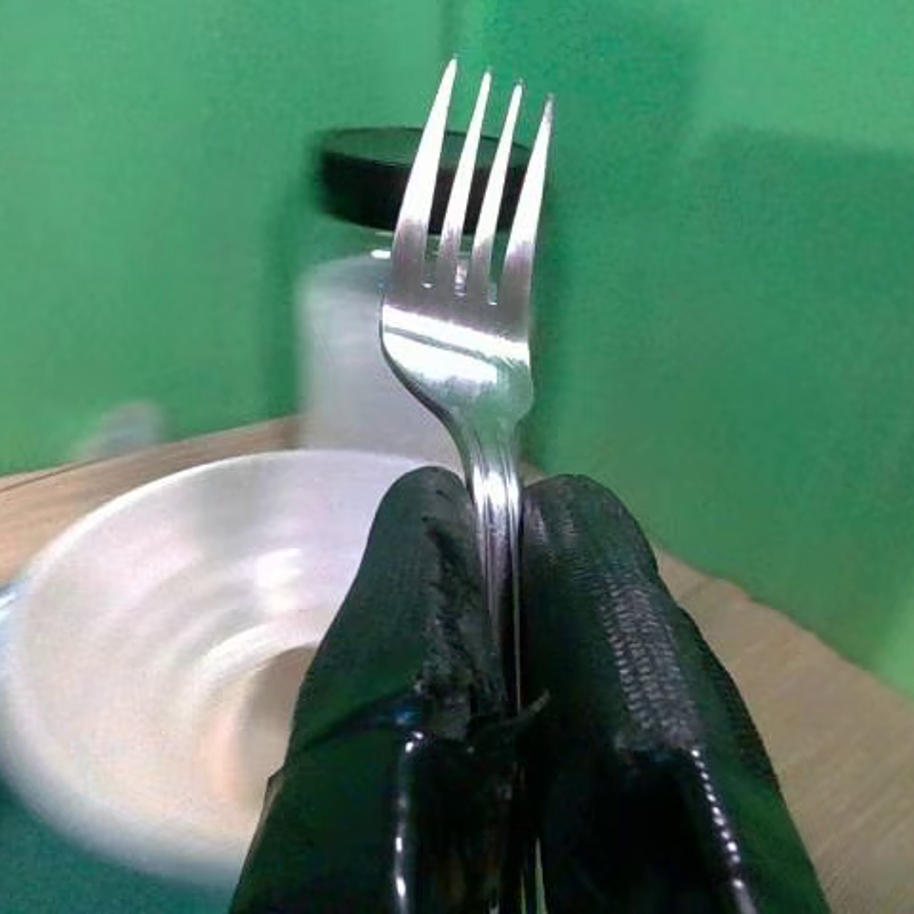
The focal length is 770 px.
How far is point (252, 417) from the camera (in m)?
0.39
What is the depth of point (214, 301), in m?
0.36
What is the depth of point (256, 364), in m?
0.38
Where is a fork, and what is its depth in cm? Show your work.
Pixel: (456, 343)
Edge pixels: (400, 380), (531, 387)
Span in pixels = sqrt((531 - 400)^2 + (387 - 380)^2) = 131 px
Real span ≈ 2.0 cm
Distance from the camera = focal length * real span / span in pixels = 770 * 2.0 / 131 = 11.8 cm
